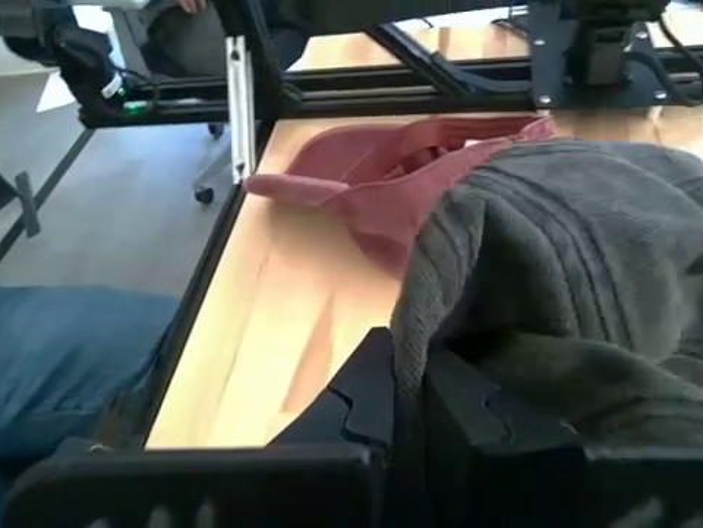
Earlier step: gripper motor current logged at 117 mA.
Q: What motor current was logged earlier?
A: 117 mA
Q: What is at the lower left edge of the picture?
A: It looks like a person's leg in blue pants.
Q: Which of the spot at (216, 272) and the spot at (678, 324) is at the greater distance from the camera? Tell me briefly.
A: That would be the spot at (216, 272).
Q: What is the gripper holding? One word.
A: Fabric
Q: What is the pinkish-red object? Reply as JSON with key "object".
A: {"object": "cap"}
